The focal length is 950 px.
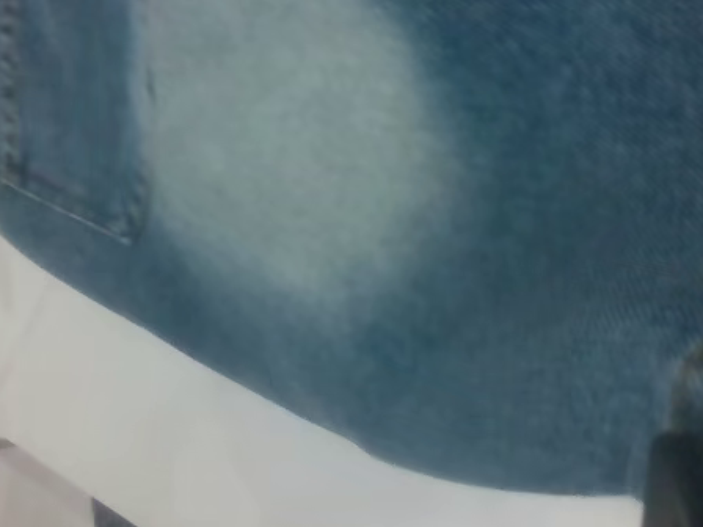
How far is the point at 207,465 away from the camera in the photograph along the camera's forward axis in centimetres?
33.7

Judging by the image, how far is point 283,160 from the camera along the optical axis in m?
0.26

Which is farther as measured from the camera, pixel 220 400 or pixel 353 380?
pixel 220 400

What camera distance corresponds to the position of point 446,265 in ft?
0.73

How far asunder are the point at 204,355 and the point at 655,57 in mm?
173

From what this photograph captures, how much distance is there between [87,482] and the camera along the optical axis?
41.1 centimetres

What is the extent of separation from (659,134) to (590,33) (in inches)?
0.96

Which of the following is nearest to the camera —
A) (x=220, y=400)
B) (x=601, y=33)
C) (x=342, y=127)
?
(x=601, y=33)

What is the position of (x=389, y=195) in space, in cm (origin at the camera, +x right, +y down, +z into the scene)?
(0.9, -1.7, 23.2)

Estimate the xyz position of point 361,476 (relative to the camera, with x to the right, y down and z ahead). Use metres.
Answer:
(0.003, 0.061, 0.277)

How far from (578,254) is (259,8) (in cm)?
11.2

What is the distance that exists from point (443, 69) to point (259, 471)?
0.16 metres

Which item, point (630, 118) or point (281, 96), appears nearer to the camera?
point (630, 118)

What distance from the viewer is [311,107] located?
0.25 m

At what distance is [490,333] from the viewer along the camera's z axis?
219mm

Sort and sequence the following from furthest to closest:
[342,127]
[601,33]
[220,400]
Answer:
1. [220,400]
2. [342,127]
3. [601,33]

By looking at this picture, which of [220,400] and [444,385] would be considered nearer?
[444,385]

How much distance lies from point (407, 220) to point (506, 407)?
0.163 feet

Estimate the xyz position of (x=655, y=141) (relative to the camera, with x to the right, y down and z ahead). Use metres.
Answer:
(0.059, -0.024, 0.186)

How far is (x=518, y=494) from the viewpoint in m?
0.23

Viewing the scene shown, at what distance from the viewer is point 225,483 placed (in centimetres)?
33.0

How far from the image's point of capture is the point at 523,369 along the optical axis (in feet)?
0.71
